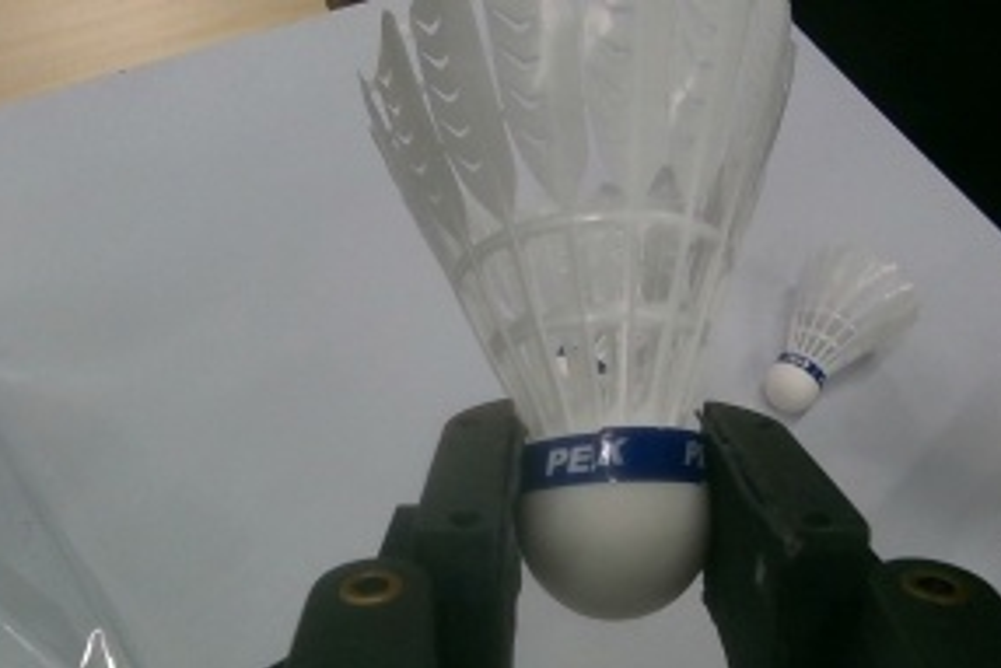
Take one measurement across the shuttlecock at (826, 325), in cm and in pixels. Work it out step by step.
Physical size ≈ 5.0 cm
Edges: (794, 284), (854, 361)
Size in pixels = √((854 - 794)² + (361 - 284)²) = 98 px
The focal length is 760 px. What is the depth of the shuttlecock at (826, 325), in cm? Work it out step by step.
Distance from the camera = focal length · physical size / size in pixels = 760 · 5.0 / 98 = 38.8 cm
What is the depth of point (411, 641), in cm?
6.4
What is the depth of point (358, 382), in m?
0.33
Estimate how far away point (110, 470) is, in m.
0.28
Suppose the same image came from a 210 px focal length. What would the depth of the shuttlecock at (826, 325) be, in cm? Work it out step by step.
Distance from the camera = focal length · physical size / size in pixels = 210 · 5.0 / 98 = 10.7 cm
